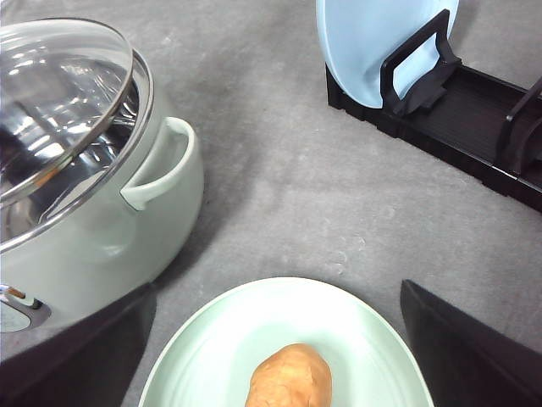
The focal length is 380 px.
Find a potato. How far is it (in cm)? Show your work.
Location: (294, 377)
Opposite edges: (252, 375), (330, 375)
Size in the image = 330 - 252 = 78 px
Physical size ≈ 5.1 cm
Distance = focal length · physical size / size in the image = 380 · 5.1 / 78 = 24.8 cm
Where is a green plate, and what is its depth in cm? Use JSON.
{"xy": [204, 369], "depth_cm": 29.5}
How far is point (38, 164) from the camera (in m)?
0.39
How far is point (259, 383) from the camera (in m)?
0.24
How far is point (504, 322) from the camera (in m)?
0.29
